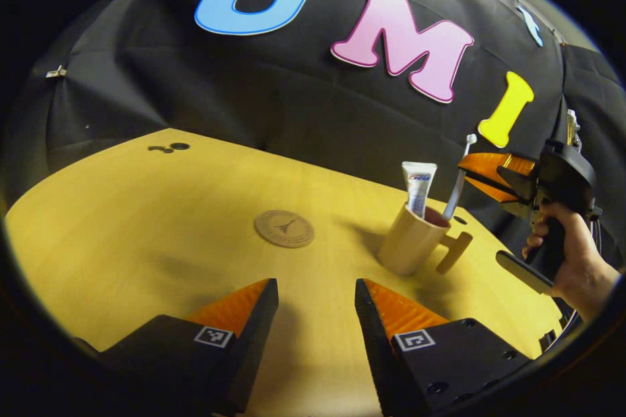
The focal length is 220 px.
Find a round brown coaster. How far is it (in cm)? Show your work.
Location: (284, 228)
Endpoints: (253, 222), (314, 234)
Size in the image = √((314 - 253)² + (234 - 222)²) = 62 px
Actual size ≈ 9.2 cm
Distance = focal length × actual size / size in the image = 220 × 9.2 / 62 = 32.6 cm
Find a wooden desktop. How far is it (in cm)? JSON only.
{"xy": [147, 236], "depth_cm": 18.9}
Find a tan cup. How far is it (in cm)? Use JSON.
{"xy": [408, 248], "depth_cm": 25.9}
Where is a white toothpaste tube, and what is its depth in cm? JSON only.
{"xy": [418, 184], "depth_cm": 27.9}
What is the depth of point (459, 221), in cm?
58.0
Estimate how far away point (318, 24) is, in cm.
37.0
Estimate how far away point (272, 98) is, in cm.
49.5
